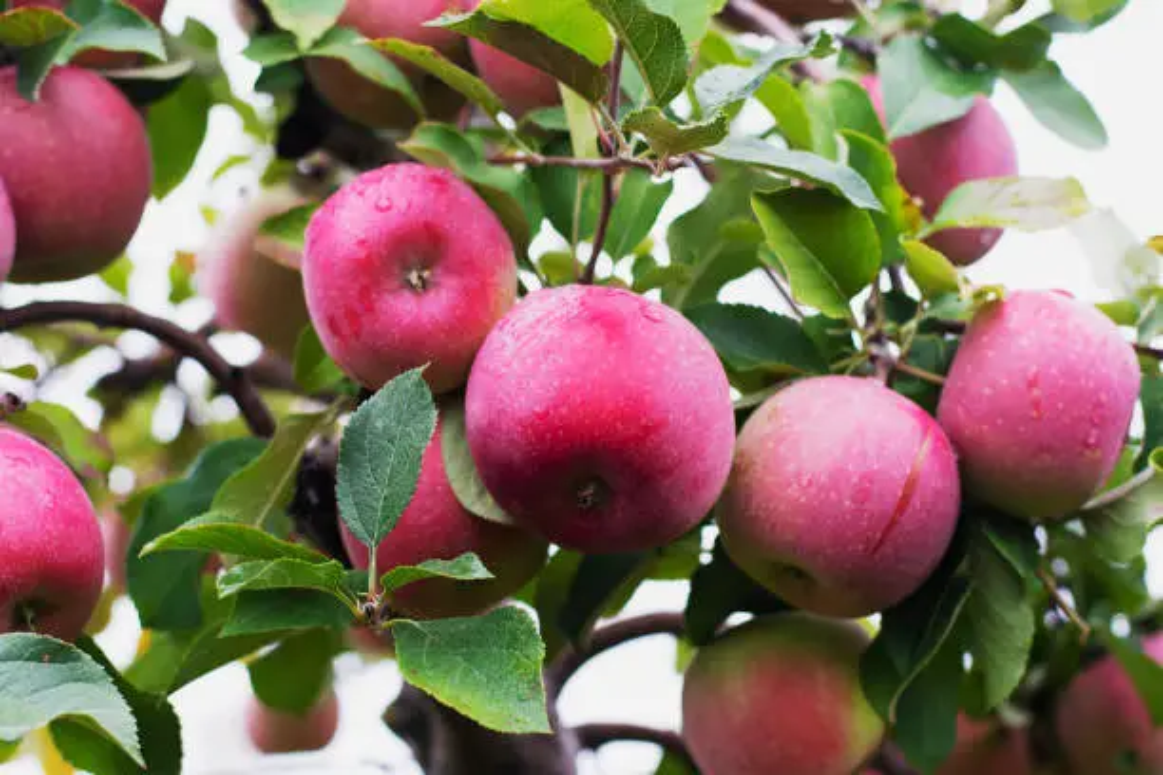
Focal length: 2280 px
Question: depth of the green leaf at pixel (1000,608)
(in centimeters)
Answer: 71.8 centimeters

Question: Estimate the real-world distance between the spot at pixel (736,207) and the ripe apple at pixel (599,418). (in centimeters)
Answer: 15.0 centimeters

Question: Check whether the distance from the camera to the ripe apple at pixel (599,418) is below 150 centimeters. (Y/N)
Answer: Y

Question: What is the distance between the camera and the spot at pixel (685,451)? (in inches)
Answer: 25.4 inches

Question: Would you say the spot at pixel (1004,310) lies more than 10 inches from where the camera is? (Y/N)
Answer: Y

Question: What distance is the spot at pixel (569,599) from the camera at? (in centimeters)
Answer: 77.5 centimeters

